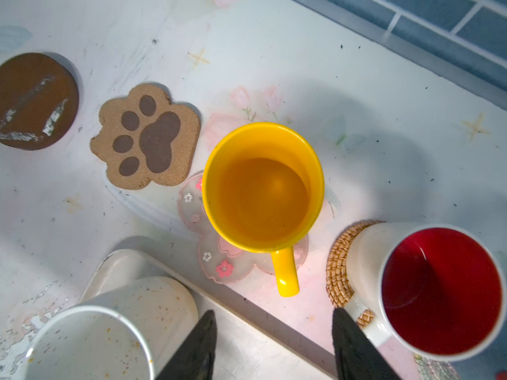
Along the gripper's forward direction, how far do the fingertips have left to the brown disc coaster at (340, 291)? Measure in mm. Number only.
100
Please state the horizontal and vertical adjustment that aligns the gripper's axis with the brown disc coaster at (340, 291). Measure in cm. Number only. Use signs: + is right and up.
(7.3, -9.8)
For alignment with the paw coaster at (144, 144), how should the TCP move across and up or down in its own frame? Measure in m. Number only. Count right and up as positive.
(-0.150, 0.026)
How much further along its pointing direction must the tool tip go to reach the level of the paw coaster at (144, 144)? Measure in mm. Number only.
188
